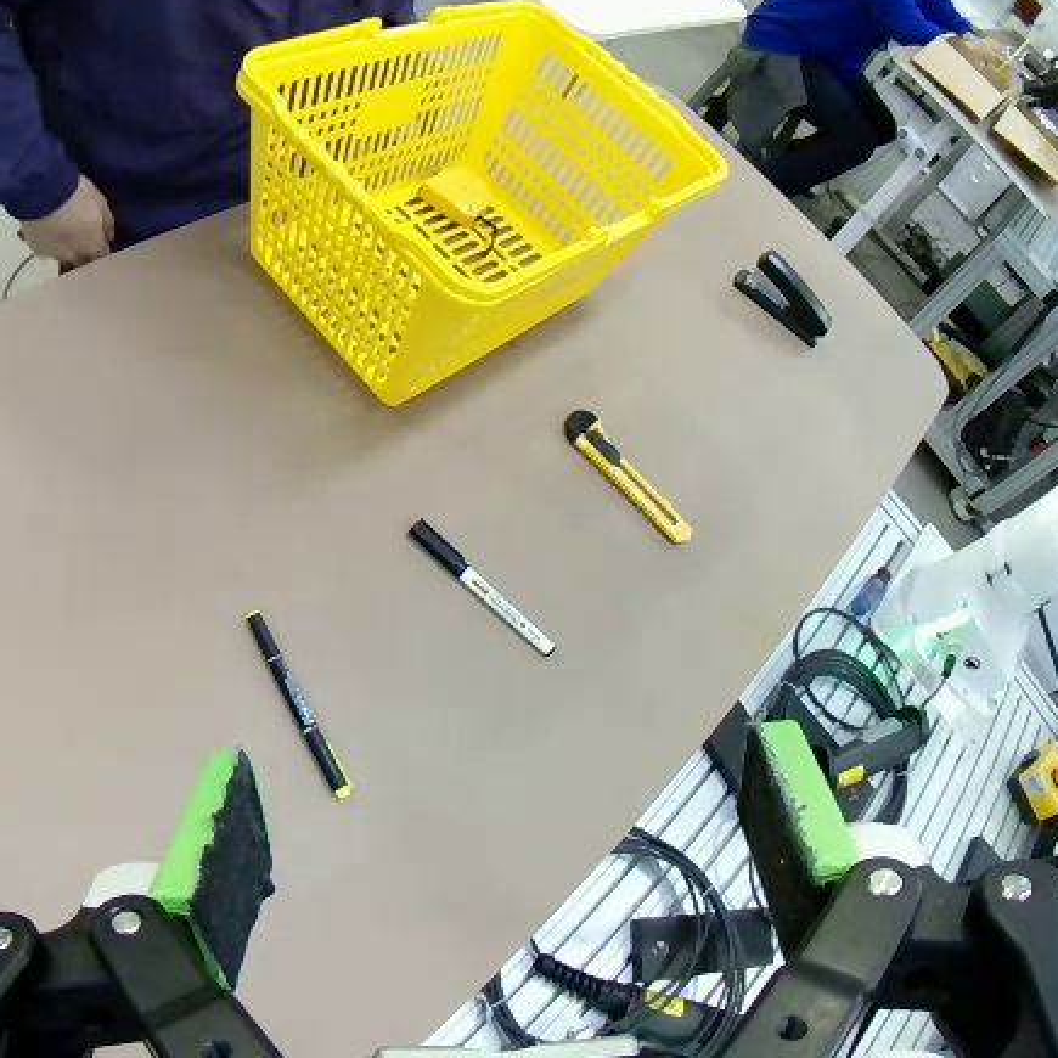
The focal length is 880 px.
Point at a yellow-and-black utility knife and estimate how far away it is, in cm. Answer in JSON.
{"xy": [626, 475], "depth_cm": 73.4}
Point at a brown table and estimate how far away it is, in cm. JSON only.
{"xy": [35, 548], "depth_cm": 53.1}
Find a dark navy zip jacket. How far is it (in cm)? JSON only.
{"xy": [156, 13], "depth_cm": 61.5}
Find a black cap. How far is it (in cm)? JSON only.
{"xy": [439, 546], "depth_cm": 63.8}
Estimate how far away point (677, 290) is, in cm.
89.3
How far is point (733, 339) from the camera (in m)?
0.894
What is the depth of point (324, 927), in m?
0.494
